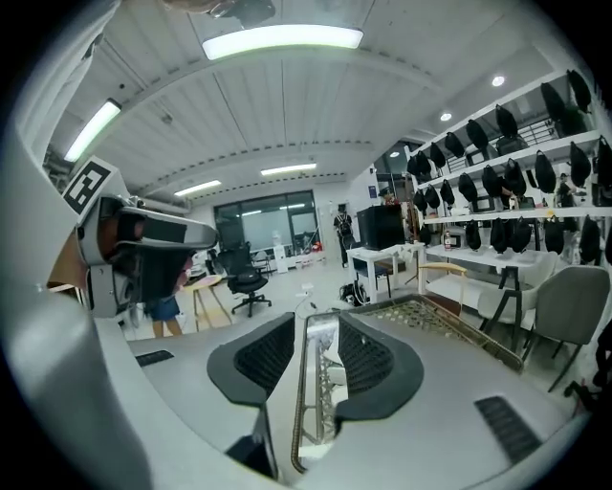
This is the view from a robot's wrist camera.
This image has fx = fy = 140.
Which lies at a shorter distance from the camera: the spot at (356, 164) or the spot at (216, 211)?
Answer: spot at (356, 164)
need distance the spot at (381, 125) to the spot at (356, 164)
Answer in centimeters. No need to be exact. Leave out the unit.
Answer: 166
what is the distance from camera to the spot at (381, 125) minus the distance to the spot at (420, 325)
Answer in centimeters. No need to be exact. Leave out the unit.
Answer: 163
